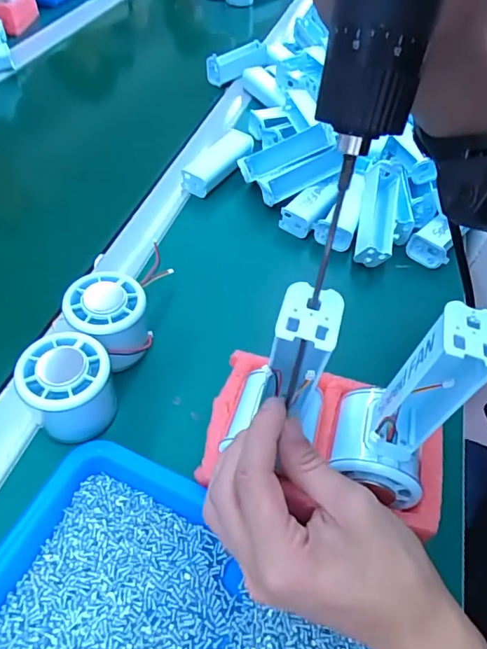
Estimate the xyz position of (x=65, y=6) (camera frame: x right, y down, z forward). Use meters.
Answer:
(-0.345, -0.616, 0.898)

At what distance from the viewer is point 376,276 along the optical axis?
0.464 metres

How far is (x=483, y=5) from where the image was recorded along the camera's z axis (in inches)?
6.71

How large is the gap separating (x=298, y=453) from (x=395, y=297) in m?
0.288

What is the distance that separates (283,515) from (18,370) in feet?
0.641

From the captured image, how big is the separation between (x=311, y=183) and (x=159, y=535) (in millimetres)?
365

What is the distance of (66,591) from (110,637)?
36 mm

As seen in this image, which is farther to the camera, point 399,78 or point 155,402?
point 155,402

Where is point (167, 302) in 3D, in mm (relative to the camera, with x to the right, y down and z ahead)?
(-67, -19, 410)

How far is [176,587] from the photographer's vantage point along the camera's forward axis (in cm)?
27.2

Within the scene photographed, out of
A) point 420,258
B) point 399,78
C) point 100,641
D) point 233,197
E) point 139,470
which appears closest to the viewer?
point 399,78

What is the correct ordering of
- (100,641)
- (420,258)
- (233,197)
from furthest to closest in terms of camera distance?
1. (233,197)
2. (420,258)
3. (100,641)

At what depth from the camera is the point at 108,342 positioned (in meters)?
0.324

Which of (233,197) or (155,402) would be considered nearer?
(155,402)

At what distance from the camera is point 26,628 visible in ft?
0.827

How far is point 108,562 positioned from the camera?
0.275 metres

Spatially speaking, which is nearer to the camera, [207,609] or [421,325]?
[207,609]

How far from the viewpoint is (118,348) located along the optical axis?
0.332 metres

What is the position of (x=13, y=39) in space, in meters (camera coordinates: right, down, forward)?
(-0.393, -0.488, 0.793)

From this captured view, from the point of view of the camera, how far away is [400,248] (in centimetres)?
48.2

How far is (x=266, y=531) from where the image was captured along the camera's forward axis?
190 millimetres

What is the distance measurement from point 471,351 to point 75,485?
0.793 ft

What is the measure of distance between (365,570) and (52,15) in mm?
1050
